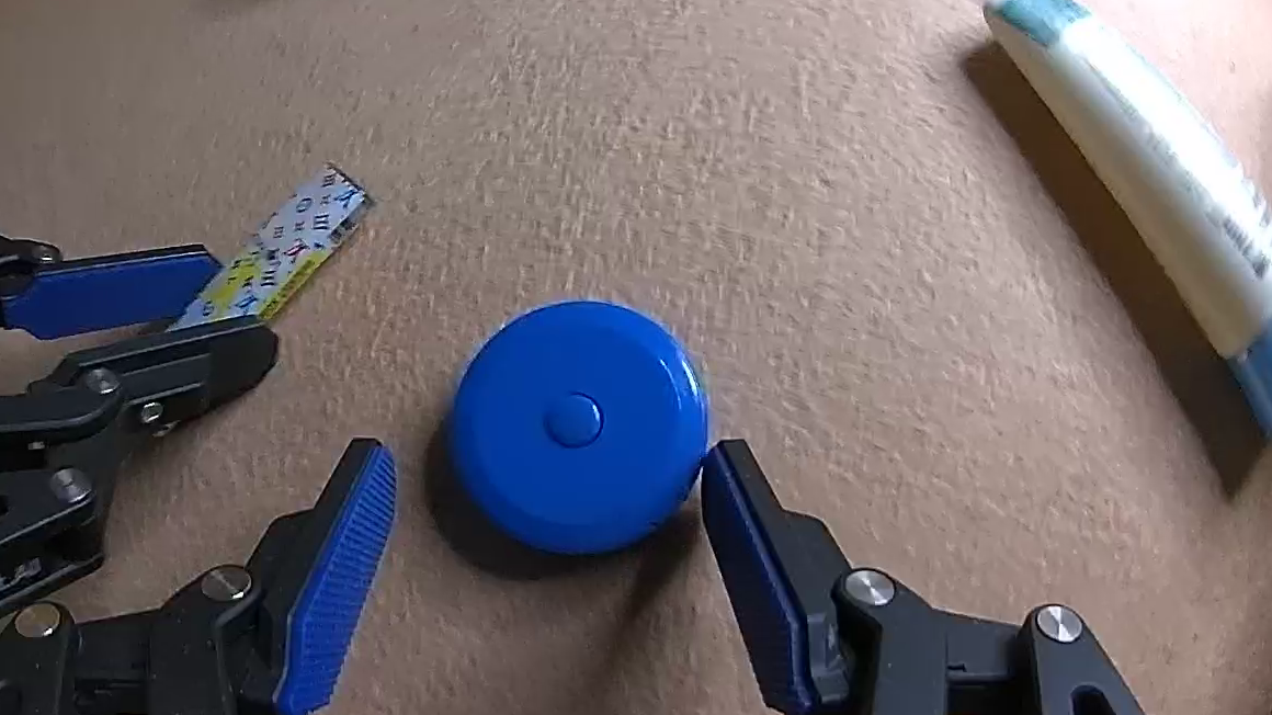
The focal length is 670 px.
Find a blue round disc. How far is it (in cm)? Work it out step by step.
Position in the image: (581, 407)
Endpoints: (482, 509), (678, 343)
Span in the image = √((678 − 482)² + (509 − 343)²) = 257 px
Real span ≈ 4.8 cm
Distance = focal length × real span / span in the image = 670 × 4.8 / 257 = 12.5 cm
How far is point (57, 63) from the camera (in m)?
0.24
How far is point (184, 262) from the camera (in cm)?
15.5
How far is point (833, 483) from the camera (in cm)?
12.5
